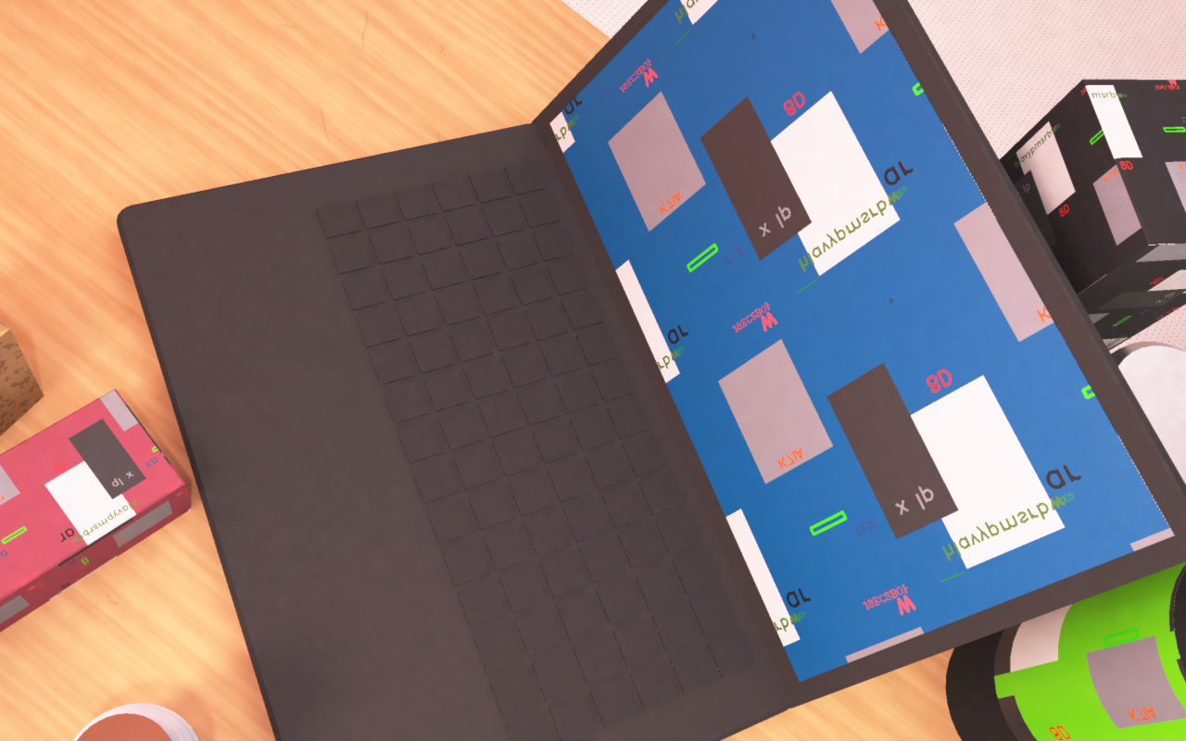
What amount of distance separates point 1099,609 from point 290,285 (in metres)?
0.363

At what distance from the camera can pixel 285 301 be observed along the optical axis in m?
0.503

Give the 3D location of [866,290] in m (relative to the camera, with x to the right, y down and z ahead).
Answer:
(0.109, -0.032, 0.448)

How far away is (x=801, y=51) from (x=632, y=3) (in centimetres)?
145.3

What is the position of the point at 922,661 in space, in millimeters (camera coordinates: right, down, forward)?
(153, 136, 525)

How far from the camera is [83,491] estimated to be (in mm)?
426

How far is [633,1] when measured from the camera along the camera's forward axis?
1.838 metres

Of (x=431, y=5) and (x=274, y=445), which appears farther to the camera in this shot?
(x=431, y=5)

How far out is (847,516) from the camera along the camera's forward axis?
1.515 ft

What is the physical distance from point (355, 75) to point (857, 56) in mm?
260

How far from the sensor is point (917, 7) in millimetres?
1998

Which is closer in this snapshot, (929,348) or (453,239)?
(929,348)

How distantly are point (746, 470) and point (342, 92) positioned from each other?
276 millimetres

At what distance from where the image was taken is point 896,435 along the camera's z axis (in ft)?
1.455

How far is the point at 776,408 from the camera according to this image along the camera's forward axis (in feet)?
1.582

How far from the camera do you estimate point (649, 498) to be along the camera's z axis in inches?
20.02

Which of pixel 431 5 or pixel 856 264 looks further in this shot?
pixel 431 5
